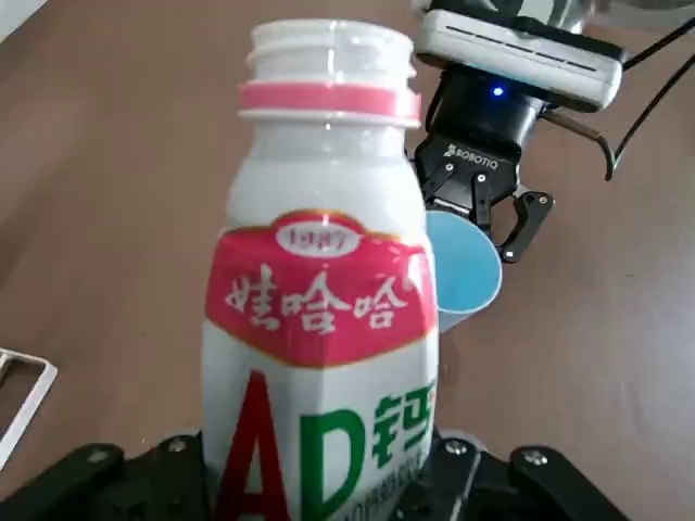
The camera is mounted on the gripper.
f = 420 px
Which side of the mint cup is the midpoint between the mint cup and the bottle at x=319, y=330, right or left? Left
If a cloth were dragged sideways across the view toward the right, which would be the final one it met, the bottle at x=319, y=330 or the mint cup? The mint cup
